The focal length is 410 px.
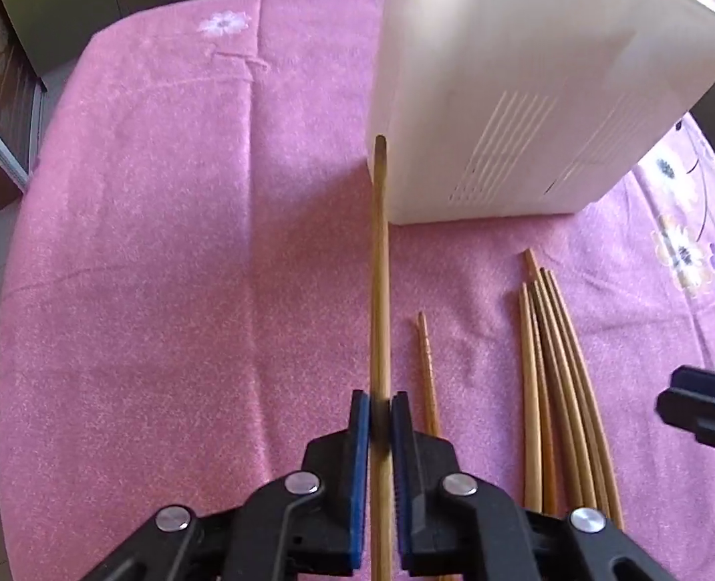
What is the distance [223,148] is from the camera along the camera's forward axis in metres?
0.217

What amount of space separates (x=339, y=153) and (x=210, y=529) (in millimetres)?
198

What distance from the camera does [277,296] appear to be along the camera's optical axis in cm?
18.7

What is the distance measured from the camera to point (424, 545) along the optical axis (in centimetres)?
6.5

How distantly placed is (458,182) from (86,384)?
197mm

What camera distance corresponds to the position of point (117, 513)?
14.1 centimetres

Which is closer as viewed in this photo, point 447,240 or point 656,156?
point 447,240

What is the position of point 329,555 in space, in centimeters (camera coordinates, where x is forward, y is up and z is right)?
(6.4, -4.8, -0.6)

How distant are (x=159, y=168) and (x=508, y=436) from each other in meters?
0.232

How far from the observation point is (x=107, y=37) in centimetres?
26.1

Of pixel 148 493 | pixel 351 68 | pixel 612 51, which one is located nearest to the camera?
pixel 612 51

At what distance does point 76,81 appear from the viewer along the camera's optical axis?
0.237 m

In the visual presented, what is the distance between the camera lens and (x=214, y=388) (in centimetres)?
16.8

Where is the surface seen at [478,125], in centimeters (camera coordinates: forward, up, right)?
(13.7, 6.1, 4.3)

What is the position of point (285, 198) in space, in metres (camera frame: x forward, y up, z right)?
(0.207, 0.048, -0.037)

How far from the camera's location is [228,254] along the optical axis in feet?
0.633

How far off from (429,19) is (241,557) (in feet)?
0.440

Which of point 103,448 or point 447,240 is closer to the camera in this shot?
point 103,448

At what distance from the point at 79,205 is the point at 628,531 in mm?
355

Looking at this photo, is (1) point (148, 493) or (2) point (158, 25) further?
(2) point (158, 25)

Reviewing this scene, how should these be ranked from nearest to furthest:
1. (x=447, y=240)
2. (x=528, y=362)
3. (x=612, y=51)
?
(x=612, y=51) < (x=528, y=362) < (x=447, y=240)

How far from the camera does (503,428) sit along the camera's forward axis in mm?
173

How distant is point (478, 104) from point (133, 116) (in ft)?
0.717
